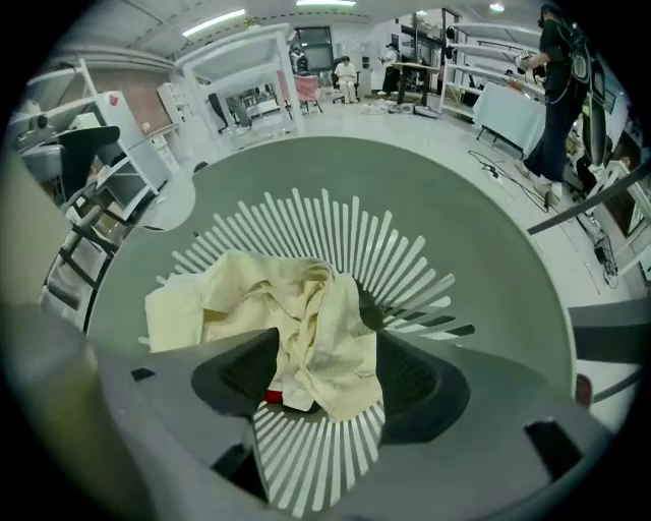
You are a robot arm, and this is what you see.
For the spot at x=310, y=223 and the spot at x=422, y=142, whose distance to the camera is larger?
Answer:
the spot at x=422, y=142
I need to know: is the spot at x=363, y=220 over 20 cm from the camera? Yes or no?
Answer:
no
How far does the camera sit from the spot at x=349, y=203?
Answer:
roughly 16 cm
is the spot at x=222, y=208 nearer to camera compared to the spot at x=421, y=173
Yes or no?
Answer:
no
